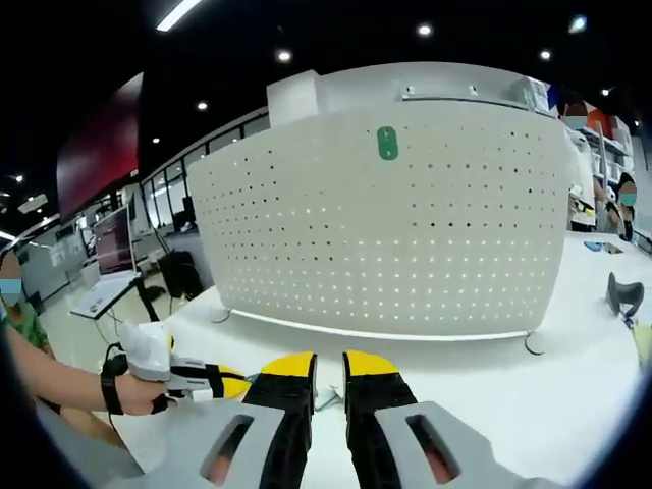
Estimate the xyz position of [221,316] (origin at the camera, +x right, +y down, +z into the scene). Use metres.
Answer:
(-0.272, 0.163, 0.480)

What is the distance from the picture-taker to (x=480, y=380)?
0.21m

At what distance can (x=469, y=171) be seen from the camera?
0.22 metres

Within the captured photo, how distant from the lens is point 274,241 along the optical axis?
0.36 meters

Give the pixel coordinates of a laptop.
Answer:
[103, 295]

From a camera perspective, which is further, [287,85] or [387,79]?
[287,85]

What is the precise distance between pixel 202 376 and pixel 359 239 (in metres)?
0.32

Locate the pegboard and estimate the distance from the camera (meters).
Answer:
(408,245), 0.287 meters

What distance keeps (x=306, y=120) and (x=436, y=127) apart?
0.592 feet

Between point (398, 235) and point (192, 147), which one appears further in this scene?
point (192, 147)

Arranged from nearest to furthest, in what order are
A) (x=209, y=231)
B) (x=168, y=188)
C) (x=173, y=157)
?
(x=209, y=231) < (x=173, y=157) < (x=168, y=188)

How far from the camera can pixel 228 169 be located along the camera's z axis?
13.59 inches

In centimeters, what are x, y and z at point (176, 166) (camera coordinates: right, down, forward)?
(-386.4, -216.4, 413.6)

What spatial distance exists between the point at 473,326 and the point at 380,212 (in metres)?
0.25

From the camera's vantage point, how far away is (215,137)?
11.632 ft

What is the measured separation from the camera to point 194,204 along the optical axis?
0.41 metres

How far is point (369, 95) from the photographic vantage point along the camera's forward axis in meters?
2.14

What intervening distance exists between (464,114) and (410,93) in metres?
1.99

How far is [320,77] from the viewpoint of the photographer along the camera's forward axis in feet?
7.25
